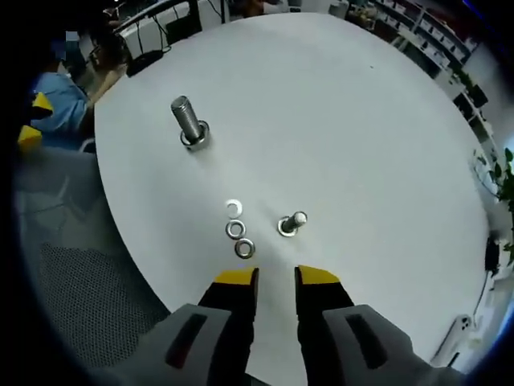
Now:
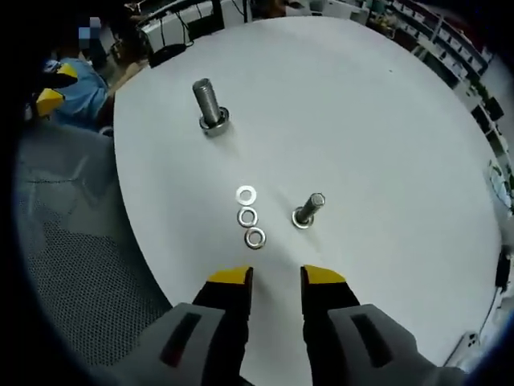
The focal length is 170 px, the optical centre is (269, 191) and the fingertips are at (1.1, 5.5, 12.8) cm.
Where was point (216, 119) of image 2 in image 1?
[197, 135]
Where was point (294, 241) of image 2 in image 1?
[282, 249]
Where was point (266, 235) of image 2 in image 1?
[254, 245]
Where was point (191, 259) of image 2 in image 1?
[185, 270]
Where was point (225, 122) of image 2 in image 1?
[206, 136]
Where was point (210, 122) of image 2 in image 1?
[192, 138]
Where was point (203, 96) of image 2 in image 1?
[183, 116]
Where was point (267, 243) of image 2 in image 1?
[256, 252]
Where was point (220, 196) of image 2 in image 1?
[207, 209]
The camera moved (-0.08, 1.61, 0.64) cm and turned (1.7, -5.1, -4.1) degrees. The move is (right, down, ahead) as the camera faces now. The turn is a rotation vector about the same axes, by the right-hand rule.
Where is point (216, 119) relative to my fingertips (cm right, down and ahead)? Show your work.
Same point in image 1: (197, 135)
Lens distortion: small
Without the rotation = (197, 135) rotated by (-1.7, 5.1, 4.1) degrees = (219, 138)
Parallax in y = 138 - 119 = 19 px
Pixels from centre = 138 - 191 = -53 px
Depth = (focal length * move down - pixels from centre * move ahead) / parallax = (170 * 1.61 - (-53) * 0.64) / 19 = (273.7 - (-33.92)) / 19 = 307.62 / 19 = 16.2 cm
Right of the camera: about -5.6 cm
Down from the camera: about -7.6 cm
From the fingertips = (right, down, depth) - fingertips = (-5.6, -7.6, 16.2) - (1.1, 5.5, 12.8) = (-6.7, -13.1, 3.4) cm
Would the fingertips close on that exact spot? no
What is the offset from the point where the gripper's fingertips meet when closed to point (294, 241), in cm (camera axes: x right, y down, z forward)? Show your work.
Same point in image 1: (282, 249)
Lens distortion: small
Without the rotation = (282, 249) rotated by (-1.7, 5.1, 4.1) degrees = (293, 257)
Parallax in y = 257 - 241 = 16 px
Pixels from centre = 257 - 191 = 66 px
Depth = (focal length * move down - pixels from centre * move ahead) / parallax = (170 * 1.61 - 66 * 0.64) / 16 = (273.7 - 42.24) / 16 = 231.46 / 16 = 14.5 cm
Right of the camera: about 2.2 cm
Down from the camera: about 4.4 cm
From the fingertips = (right, down, depth) - fingertips = (2.2, 4.4, 14.5) - (1.1, 5.5, 12.8) = (1.1, -1.1, 1.7) cm
Would the fingertips close on that exact spot? no
